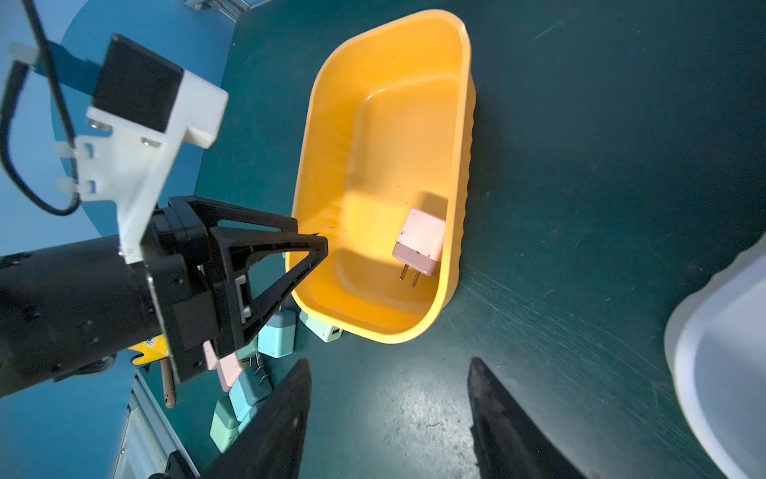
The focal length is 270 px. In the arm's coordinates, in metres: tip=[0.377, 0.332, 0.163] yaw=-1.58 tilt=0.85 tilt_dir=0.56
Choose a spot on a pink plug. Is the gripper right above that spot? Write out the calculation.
Pink plug: at (420, 240)
Going straight down, the gripper lands at: (486, 332)
Error right in the image ≈ -0.043 m
Error up in the image ≈ 0.070 m
Image right, in the arm's axes = (cos(yaw), sin(yaw)) = (cos(-1.58), sin(-1.58)) = (-0.009, -1.000)
Image up, in the arm's axes = (-sin(yaw), cos(yaw)) = (1.000, -0.009)
Move = error right × image right + error up × image up = -0.043 × (-0.009, -1.000) + 0.070 × (1.000, -0.009) = (0.070, 0.042) m
Goal = tip + move = (0.377, 0.332) + (0.070, 0.042) = (0.447, 0.374) m
Distance to move = √(0.070² + 0.042²) = 0.082 m
Lined up (within 0.02 m)? 0.082 ≥ 0.02, so no
